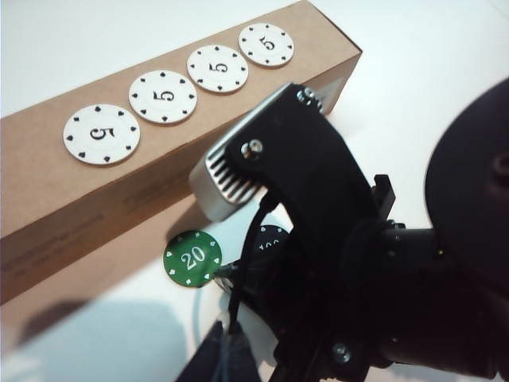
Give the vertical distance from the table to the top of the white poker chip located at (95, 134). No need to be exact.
about 7 cm
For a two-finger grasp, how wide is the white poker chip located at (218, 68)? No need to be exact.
about 4 cm
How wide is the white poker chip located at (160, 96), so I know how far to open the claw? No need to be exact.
about 4 cm
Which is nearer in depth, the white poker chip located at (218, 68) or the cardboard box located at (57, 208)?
the cardboard box
